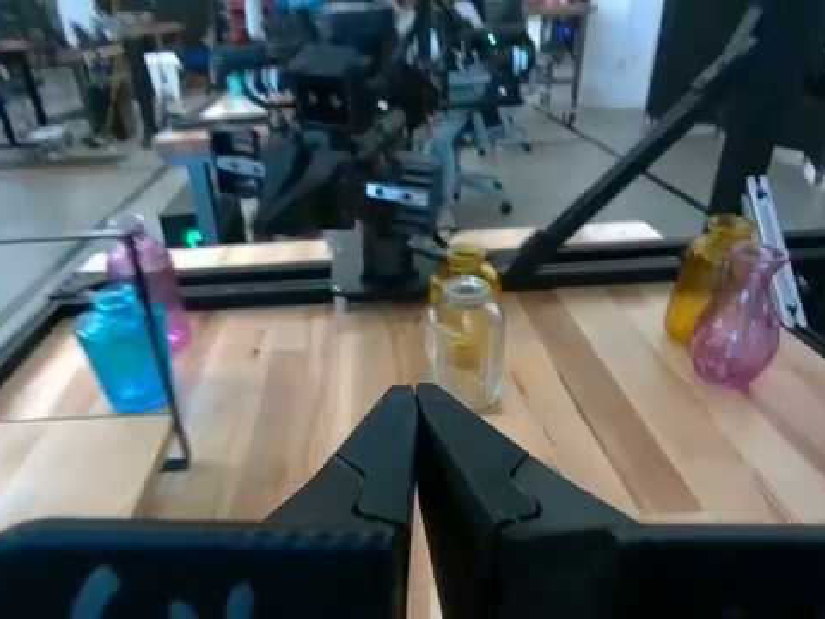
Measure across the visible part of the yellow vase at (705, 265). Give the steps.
Real size ≈ 11.4 cm
Opposite edges: (666, 331), (736, 216)
Apparent size = sqrt((736 - 666)^2 + (331 - 216)^2) = 135 px
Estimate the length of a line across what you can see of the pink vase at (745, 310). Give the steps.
Real size ≈ 11.0 cm
Opposite edges: (721, 383), (767, 246)
Apparent size = sqrt((767 - 721)^2 + (383 - 246)^2) = 145 px
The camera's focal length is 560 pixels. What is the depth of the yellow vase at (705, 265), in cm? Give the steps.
Distance from the camera = focal length * real size / apparent size = 560 * 11.4 / 135 = 47.3 cm
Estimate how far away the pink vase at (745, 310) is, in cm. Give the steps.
Distance from the camera = focal length * real size / apparent size = 560 * 11.0 / 145 = 42.5 cm
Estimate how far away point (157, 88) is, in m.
5.014
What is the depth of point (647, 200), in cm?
318.2
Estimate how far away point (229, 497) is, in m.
0.376
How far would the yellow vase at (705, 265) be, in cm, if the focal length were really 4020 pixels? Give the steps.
Distance from the camera = focal length * real size / apparent size = 4020 * 11.4 / 135 = 339.5 cm
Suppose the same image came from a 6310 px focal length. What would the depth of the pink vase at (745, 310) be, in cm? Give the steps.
Distance from the camera = focal length * real size / apparent size = 6310 * 11.0 / 145 = 478.7 cm
